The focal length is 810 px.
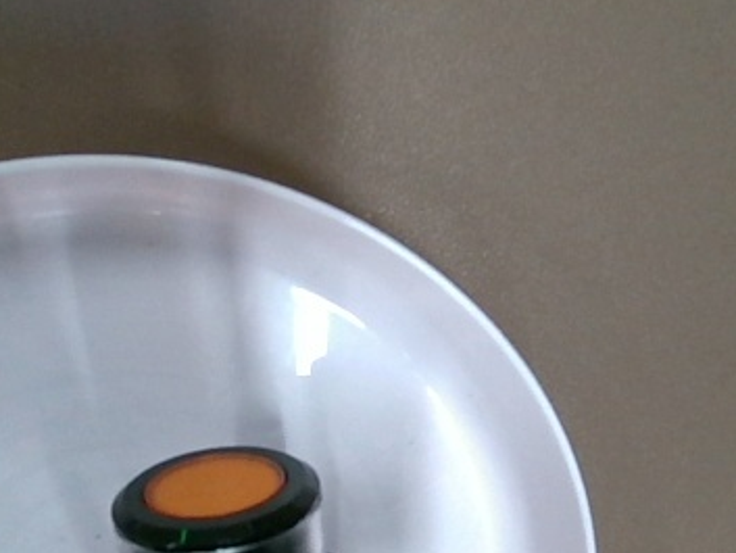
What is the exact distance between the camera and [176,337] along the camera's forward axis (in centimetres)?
14.6

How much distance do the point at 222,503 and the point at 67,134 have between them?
70mm

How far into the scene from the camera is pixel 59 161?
0.411 feet

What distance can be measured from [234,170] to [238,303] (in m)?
0.024

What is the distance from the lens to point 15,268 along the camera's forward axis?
136 millimetres

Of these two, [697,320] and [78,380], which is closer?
[78,380]

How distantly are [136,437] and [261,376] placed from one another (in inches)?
1.05

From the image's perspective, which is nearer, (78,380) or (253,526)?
(253,526)

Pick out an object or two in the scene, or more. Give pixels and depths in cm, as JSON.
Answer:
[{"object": "switch", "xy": [217, 526], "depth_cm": 12.3}, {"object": "plate", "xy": [44, 341], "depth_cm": 14.1}]

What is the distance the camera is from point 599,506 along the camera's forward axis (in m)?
0.176

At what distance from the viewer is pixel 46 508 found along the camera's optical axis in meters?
0.148

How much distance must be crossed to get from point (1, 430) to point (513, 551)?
105 mm

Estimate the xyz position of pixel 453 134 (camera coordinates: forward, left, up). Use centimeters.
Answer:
(15.5, -1.5, 2.6)

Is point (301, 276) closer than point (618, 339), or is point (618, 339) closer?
point (301, 276)

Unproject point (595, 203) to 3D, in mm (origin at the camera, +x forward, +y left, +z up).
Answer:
(163, -44, 14)

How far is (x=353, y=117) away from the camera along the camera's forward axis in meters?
0.151

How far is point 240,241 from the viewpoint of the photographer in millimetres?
142

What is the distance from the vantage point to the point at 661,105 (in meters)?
0.162
